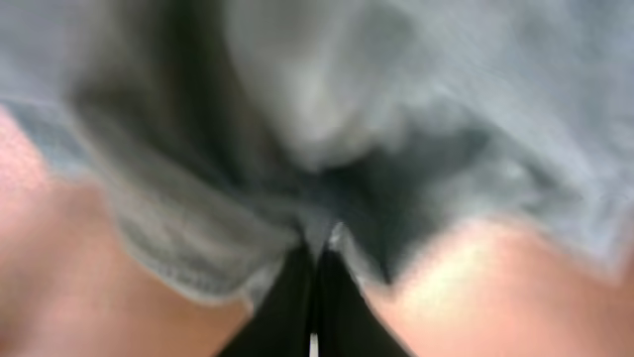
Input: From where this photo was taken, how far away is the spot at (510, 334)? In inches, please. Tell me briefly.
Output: Depth: 10.2 inches.
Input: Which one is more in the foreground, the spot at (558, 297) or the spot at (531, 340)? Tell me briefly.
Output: The spot at (558, 297), by the look of it.
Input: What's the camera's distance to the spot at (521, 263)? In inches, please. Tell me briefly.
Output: Around 8.3 inches.
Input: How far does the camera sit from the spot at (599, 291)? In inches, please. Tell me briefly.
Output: Looks like 9.0 inches.
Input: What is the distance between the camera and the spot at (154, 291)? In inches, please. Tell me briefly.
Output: 8.8 inches.
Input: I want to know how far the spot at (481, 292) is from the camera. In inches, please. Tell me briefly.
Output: Roughly 9.0 inches.
